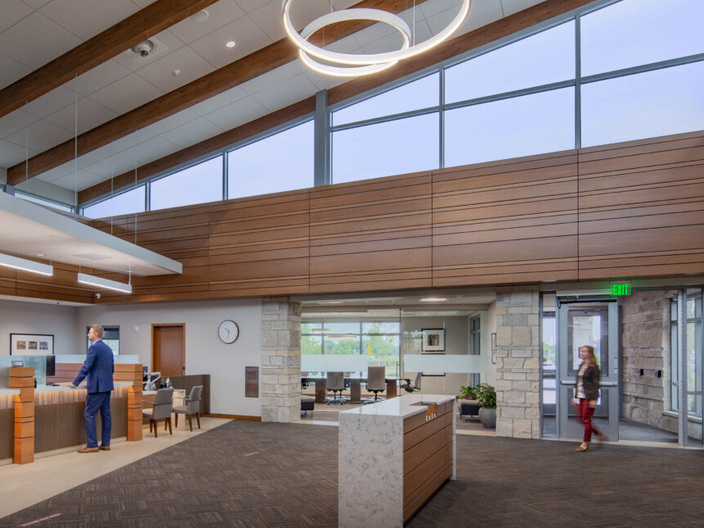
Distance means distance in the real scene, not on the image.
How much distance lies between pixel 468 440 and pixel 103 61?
285 inches

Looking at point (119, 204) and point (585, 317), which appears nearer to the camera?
point (585, 317)

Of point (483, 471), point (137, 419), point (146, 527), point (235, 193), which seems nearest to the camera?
point (146, 527)

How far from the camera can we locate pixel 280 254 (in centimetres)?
1034

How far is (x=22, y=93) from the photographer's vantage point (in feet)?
25.7

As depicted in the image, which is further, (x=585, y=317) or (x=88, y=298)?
(x=88, y=298)

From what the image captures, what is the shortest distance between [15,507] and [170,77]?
21.0 feet

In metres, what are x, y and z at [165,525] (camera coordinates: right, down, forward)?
(-1.44, 2.00, 4.50)

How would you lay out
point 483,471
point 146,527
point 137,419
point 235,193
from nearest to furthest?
point 146,527, point 483,471, point 137,419, point 235,193

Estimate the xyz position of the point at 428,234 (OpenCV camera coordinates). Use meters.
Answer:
(1.13, -0.47, 9.47)

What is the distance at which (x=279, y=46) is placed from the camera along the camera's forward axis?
867 centimetres

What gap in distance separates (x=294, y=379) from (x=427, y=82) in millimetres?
5641

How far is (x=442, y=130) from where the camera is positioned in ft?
32.5

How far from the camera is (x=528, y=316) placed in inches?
368

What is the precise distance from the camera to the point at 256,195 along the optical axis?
10715 millimetres

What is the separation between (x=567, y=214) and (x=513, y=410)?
298 cm

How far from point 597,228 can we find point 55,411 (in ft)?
25.0

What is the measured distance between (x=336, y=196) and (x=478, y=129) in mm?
2455

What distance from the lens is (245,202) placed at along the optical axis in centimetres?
1069

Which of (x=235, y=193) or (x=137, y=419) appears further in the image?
(x=235, y=193)

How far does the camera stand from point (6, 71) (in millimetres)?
7599

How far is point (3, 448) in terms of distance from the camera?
6.56m

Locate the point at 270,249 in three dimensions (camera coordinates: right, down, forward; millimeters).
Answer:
(-1449, -254, 10414)
